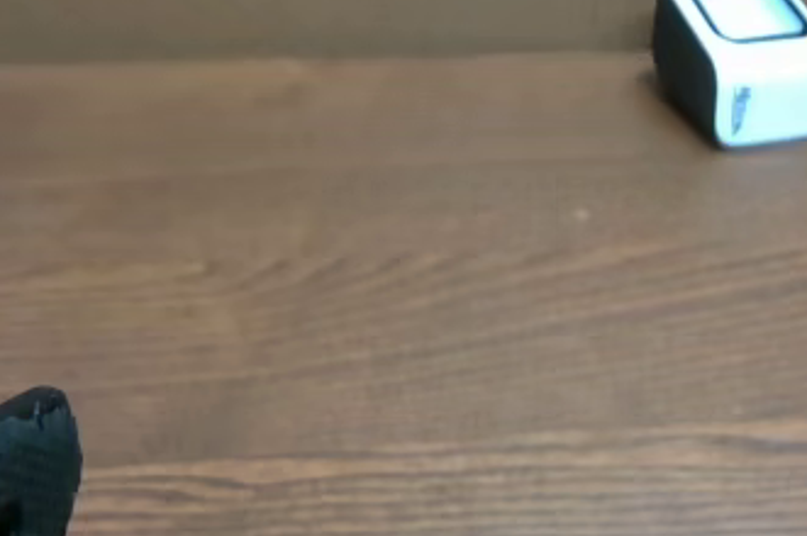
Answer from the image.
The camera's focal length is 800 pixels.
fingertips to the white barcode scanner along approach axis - 39.5 cm
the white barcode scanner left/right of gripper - right
